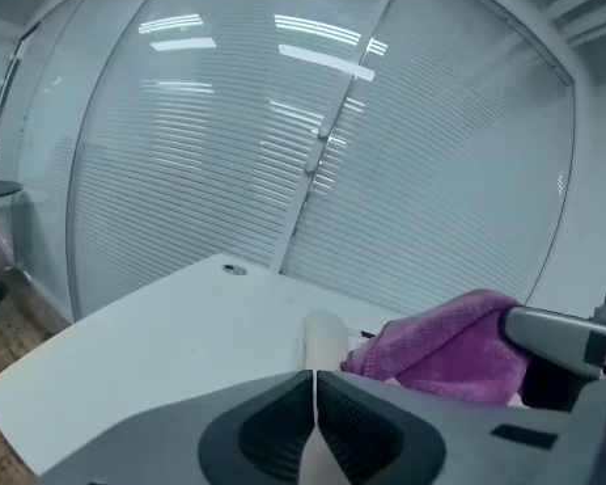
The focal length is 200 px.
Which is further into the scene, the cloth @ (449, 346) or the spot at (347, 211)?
spot at (347, 211)
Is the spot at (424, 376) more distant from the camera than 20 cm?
no
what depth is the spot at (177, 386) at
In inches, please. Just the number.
6.5
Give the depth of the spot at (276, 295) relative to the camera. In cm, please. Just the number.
46.4
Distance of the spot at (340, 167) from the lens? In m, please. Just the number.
0.583
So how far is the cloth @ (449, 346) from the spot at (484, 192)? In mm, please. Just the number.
741
